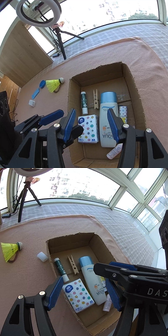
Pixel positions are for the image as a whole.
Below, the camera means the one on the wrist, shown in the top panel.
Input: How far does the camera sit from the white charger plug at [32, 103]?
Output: About 0.379 meters.
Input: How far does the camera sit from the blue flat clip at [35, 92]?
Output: About 0.429 meters.
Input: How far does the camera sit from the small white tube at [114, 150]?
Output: About 0.123 meters.
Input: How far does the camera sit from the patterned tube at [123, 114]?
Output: About 0.167 meters.
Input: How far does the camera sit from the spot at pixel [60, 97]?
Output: About 0.316 meters.
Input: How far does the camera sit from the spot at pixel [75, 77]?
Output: About 0.240 meters.
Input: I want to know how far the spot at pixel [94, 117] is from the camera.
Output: About 0.185 meters.
